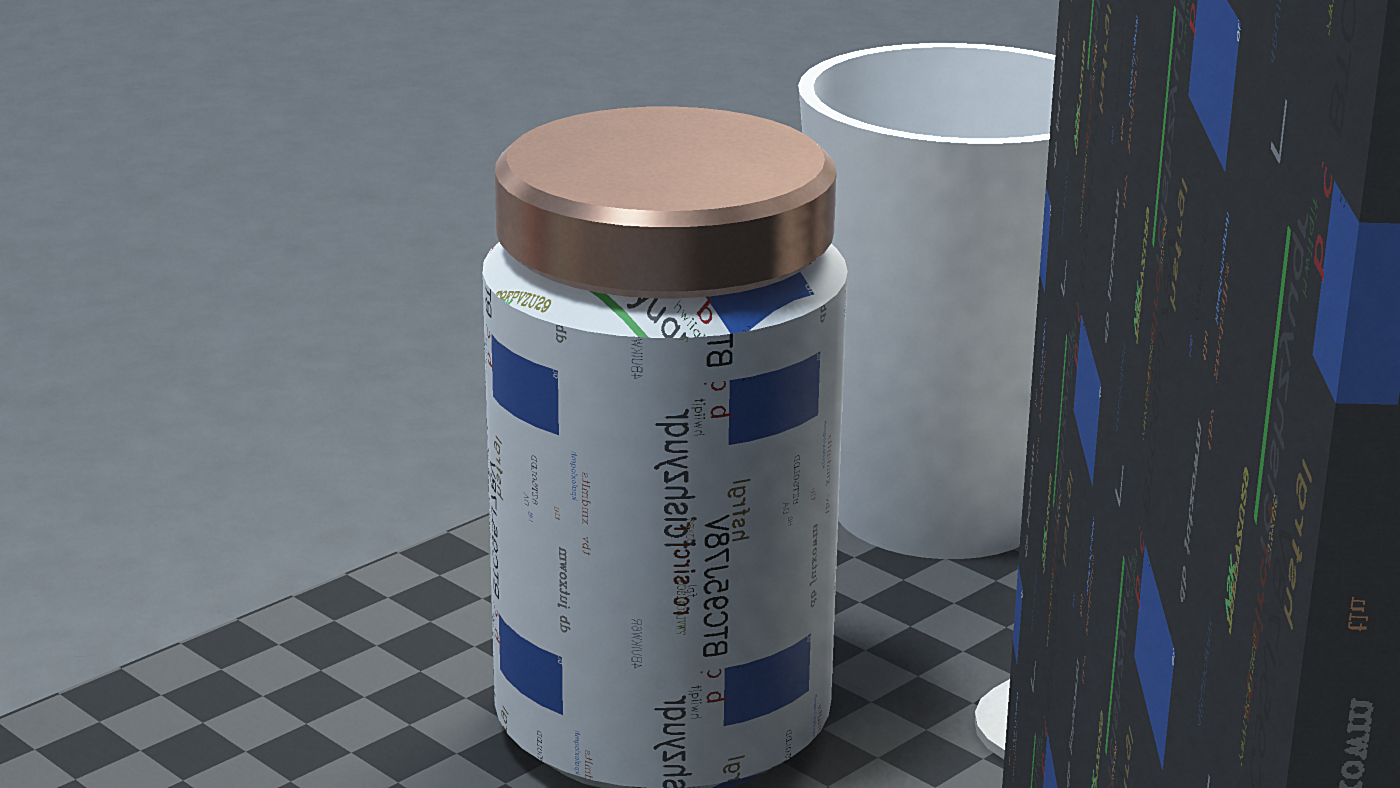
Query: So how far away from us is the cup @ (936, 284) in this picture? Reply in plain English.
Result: I'd estimate 0.49 m.
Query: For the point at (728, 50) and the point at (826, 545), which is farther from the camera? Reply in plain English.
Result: The point at (728, 50), it's more distant.
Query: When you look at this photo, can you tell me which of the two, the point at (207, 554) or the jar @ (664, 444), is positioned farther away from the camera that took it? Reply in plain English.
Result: Farther: the point at (207, 554)
